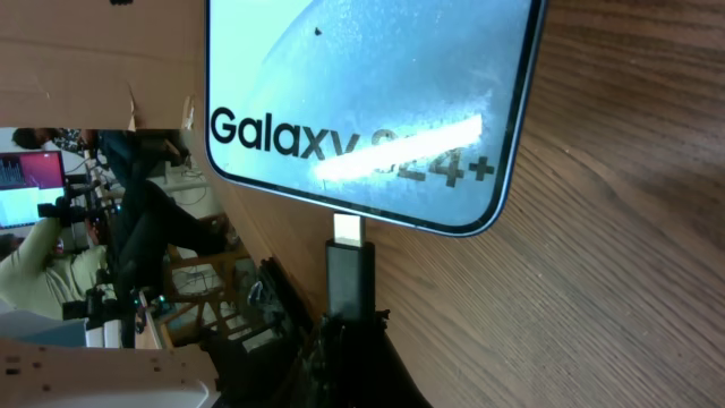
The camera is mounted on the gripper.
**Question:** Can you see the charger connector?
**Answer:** yes

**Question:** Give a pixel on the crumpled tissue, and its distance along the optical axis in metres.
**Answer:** There isn't a crumpled tissue in this view.

